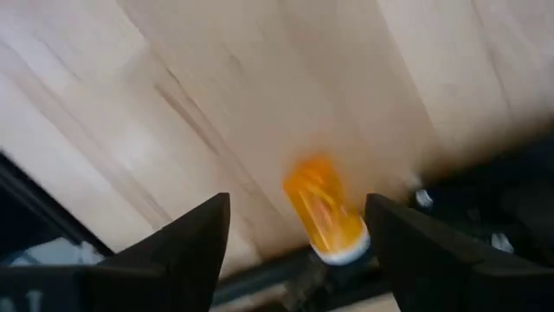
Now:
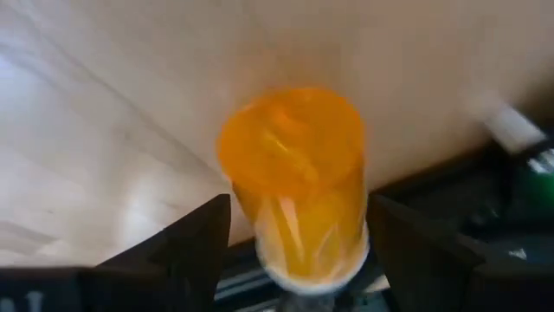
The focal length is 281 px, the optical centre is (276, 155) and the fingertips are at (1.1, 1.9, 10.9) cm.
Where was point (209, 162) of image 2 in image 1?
[272, 200]
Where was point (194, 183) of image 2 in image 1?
[261, 208]
